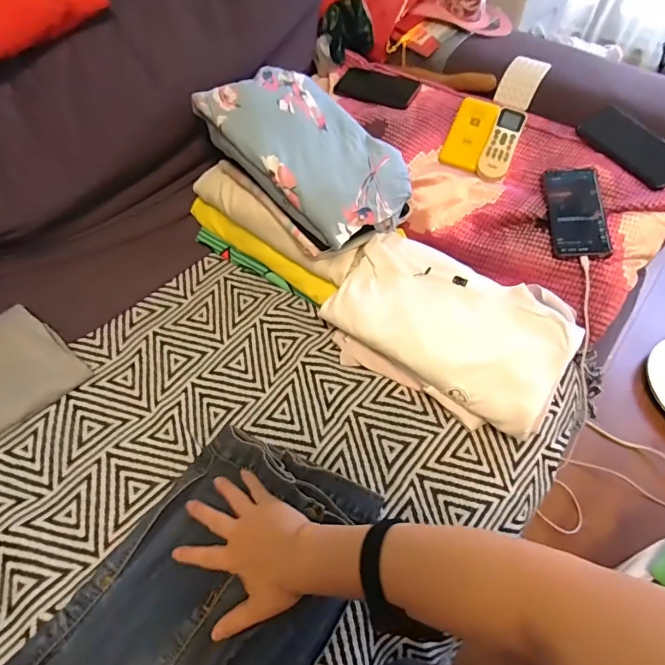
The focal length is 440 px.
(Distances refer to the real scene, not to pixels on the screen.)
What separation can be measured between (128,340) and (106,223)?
18.7 cm

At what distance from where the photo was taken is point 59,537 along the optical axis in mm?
523

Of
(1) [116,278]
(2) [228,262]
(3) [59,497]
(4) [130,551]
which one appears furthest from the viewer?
(2) [228,262]

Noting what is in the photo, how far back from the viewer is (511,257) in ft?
2.142

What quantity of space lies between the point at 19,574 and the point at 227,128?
23.96 inches

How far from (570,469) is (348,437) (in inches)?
25.49

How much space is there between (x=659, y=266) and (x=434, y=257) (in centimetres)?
125.6

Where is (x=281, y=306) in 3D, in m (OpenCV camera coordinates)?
(-0.083, -0.043, 0.717)

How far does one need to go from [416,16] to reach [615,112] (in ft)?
1.392

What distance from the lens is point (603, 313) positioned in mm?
626

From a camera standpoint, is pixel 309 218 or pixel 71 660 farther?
pixel 309 218

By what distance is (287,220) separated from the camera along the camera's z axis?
0.636 m

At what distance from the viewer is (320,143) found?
0.613 metres

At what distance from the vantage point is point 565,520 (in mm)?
914

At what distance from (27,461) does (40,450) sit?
0.062 feet

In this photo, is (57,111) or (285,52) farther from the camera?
(285,52)

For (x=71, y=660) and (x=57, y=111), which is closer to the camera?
(x=71, y=660)

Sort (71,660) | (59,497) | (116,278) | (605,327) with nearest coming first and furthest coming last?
(71,660)
(59,497)
(605,327)
(116,278)

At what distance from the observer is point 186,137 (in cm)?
72.2

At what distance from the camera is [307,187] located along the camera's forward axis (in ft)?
1.898

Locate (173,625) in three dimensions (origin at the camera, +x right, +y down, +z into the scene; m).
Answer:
(-0.174, 0.322, 0.479)

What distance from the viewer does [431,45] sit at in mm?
854

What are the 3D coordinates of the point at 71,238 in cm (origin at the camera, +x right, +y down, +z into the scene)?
(-39.3, -14.1, 65.8)
